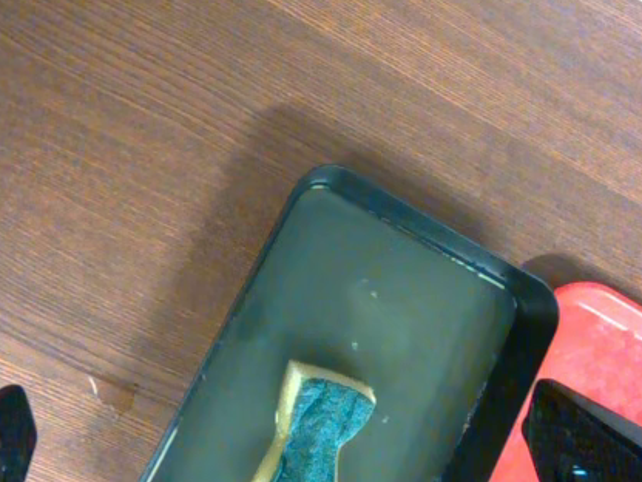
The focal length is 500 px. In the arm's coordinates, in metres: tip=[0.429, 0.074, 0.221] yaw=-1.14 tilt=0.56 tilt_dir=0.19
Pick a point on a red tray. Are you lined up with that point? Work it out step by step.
Red tray: at (624, 356)
Where the gripper would land: (229, 317)
Error right in the image ~ 0.287 m
Error up in the image ~ -0.030 m
Image right, in the arm's axes = (cos(yaw), sin(yaw)) = (cos(-1.14), sin(-1.14)) = (0.418, -0.909)
Image up, in the arm's axes = (-sin(yaw), cos(yaw)) = (0.909, 0.418)
Move = error right * image right + error up * image up = 0.287 * (0.418, -0.909) + (-0.030) * (0.909, 0.418) = (0.093, -0.273) m
Goal = tip + move = (0.429, 0.074) + (0.093, -0.273) = (0.522, -0.199) m
Distance to move = sqrt(0.093**2 + (-0.273)**2) = 0.288 m
Lined up (within 0.02 m)? 0.288 >= 0.02, so no
